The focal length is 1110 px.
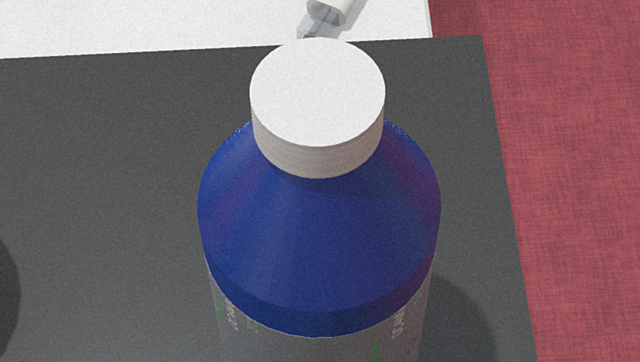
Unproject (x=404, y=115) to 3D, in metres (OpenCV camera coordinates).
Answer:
(0.033, -0.026, 0.433)

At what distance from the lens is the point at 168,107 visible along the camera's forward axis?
43.6 centimetres

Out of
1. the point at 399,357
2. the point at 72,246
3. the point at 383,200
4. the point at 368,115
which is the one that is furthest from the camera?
the point at 72,246

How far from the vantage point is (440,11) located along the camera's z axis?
1.252 metres

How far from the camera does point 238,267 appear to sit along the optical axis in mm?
272

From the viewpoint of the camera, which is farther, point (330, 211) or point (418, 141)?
point (418, 141)

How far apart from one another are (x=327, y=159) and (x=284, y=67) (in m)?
0.024

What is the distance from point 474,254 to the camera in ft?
1.314

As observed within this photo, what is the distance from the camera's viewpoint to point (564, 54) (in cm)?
121.8

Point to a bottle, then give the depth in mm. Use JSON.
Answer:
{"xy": [319, 216], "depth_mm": 257}

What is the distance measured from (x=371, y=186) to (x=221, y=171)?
4.1cm

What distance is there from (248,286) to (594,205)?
35.20 inches

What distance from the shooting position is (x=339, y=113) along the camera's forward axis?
0.795ft

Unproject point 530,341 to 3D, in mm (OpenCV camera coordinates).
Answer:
(73, 55, 383)

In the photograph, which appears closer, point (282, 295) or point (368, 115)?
point (368, 115)

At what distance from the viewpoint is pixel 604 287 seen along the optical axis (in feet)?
3.502

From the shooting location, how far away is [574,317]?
3.449 feet

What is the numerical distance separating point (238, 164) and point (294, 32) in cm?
19.9
